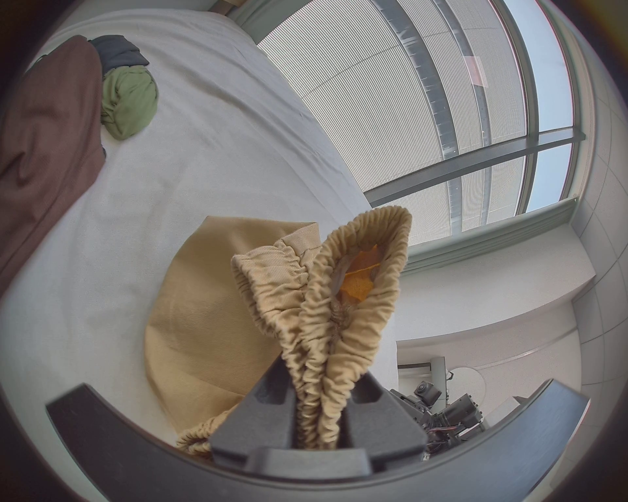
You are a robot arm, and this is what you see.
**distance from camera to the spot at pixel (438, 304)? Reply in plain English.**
The distance from the camera to the spot at pixel (438, 304) is 1.55 meters.

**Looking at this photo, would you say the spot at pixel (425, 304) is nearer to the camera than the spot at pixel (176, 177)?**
No.

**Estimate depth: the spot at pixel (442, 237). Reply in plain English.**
From the look of it, the spot at pixel (442, 237) is 1.50 meters from the camera.

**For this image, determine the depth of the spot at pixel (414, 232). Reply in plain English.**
The camera is separated from the spot at pixel (414, 232) by 1.52 meters.

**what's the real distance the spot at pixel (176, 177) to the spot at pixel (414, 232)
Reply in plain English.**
The segment joining the spot at pixel (176, 177) and the spot at pixel (414, 232) has a length of 1.78 meters.

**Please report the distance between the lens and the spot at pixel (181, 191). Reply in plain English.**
From where the picture was taken, the spot at pixel (181, 191) is about 0.19 meters away.

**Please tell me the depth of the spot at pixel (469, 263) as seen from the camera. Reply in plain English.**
Along the camera's viewing axis, the spot at pixel (469, 263) is 1.50 meters out.

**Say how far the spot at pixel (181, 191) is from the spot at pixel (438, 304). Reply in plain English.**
Going straight from the spot at pixel (181, 191) to the spot at pixel (438, 304) covers 2.16 meters.

